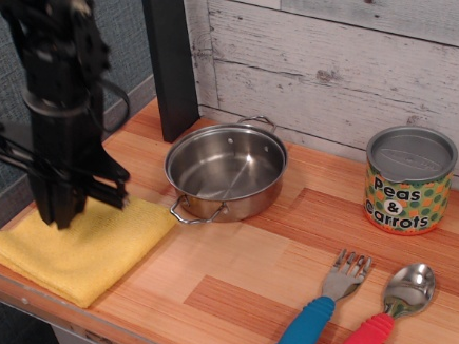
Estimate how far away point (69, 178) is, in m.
0.448
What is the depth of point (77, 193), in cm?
45.3
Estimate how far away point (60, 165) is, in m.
0.437
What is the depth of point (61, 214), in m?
0.469
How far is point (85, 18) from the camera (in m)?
0.372
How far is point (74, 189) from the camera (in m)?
0.447
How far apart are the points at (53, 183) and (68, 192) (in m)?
0.025
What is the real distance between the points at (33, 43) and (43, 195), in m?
0.114
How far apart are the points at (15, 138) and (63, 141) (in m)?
0.046
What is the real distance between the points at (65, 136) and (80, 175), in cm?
3.6
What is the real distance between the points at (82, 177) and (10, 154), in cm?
5.7
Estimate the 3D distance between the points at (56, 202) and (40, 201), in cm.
1.8
